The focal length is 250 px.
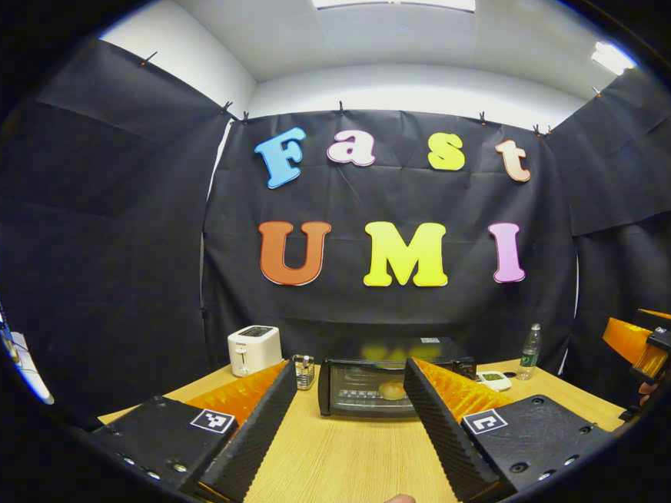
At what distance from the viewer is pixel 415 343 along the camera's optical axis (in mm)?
559

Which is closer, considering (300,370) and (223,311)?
(300,370)

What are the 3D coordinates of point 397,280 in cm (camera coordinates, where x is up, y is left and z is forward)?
(-12.6, -23.6, 90.5)

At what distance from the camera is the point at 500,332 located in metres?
0.785

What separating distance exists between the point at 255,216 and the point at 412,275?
2.309 feet

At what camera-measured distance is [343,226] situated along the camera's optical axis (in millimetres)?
977

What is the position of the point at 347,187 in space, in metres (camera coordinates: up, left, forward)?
(0.306, -0.049, 1.006)

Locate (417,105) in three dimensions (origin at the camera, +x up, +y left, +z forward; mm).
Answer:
(1026, -480, 1197)

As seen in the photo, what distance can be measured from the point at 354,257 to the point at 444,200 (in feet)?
1.588

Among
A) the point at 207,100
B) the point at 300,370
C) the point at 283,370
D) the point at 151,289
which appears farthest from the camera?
the point at 207,100

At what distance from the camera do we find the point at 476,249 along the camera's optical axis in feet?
2.862

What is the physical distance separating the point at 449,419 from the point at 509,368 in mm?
825

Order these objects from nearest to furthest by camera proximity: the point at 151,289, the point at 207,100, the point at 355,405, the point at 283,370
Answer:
the point at 283,370 → the point at 355,405 → the point at 151,289 → the point at 207,100

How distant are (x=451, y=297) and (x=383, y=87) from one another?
1.592 m

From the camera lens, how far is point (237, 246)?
98.1 centimetres

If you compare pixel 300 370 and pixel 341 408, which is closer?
pixel 341 408

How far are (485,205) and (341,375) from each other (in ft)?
3.102

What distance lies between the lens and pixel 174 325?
776mm

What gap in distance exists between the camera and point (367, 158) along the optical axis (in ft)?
3.392

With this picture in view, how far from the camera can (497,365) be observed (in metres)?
0.628

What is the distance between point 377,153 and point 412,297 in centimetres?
73.6

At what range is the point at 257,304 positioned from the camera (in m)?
0.938

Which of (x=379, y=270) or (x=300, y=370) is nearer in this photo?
(x=300, y=370)
